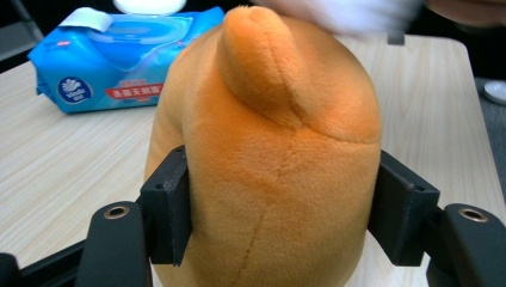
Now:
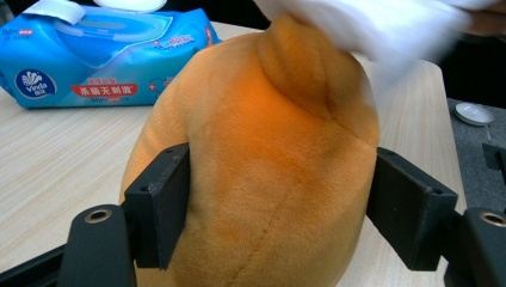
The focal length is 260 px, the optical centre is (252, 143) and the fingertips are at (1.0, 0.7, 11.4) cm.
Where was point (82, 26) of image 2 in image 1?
[112, 33]
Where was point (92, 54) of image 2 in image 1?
[122, 58]
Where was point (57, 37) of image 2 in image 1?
[91, 45]
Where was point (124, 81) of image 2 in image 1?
[153, 82]
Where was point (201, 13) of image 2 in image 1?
[218, 11]
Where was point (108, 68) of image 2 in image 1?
[137, 70]
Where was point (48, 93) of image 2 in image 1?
[85, 98]
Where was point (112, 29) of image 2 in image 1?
[139, 33]
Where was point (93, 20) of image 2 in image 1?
[121, 27]
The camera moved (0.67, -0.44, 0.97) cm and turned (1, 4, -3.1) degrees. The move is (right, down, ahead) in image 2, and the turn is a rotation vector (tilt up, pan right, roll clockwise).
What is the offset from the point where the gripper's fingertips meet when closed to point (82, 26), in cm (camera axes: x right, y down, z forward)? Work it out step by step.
Match in image 1: (112, 33)
Lens distortion: small
Corrected for the turn = (112, 33) rotated by (-1, -4, 3.1) degrees = (95, 26)
Disparity in x = 95 − 82 = 13 px
Pixels from centre = 95 − 252 = -157 px
Depth = (focal length × move right − pixels from centre × move ahead) ÷ disparity = (260 × 0.67 − (-157) × 0.97) ÷ 13 = (174.2 − (-152.29)) ÷ 13 = 326.49 ÷ 13 = 25.1 cm
Right of the camera ≈ -16.6 cm
Down from the camera ≈ -11.4 cm
Offset = (right, down, depth) − fingertips = (-16.6, -11.4, 25.1) − (1.0, 0.7, 11.4) = (-17.6, -12.1, 13.7) cm
Would closing now pinch that exact spot? no
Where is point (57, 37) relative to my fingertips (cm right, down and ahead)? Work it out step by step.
Match in image 1: (91, 45)
Lens distortion: small
Corrected for the turn = (91, 45) rotated by (-1, -4, 3.1) degrees = (72, 36)
Disparity in x = 72 − 57 = 15 px
Pixels from centre = 72 − 252 = -180 px
Depth = (focal length × move right − pixels from centre × move ahead) ÷ disparity = (260 × 0.67 − (-180) × 0.97) ÷ 15 = (174.2 − (-174.6)) ÷ 15 = 348.8 ÷ 15 = 23.3 cm
Right of the camera ≈ -17.7 cm
Down from the camera ≈ -9.6 cm
Offset = (right, down, depth) − fingertips = (-17.7, -9.6, 23.3) − (1.0, 0.7, 11.4) = (-18.7, -10.3, 11.9) cm
Would closing now pinch that exact spot? no
